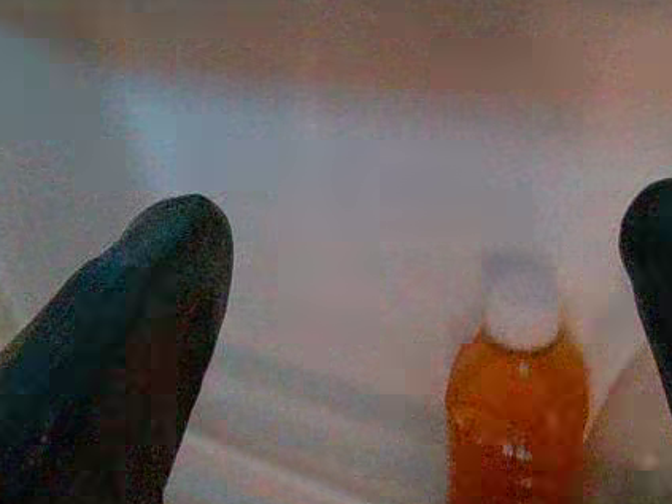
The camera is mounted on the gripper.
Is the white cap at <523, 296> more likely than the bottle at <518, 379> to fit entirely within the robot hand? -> Yes.
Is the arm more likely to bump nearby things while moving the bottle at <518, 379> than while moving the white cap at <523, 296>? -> Yes.
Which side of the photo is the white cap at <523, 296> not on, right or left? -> Left.
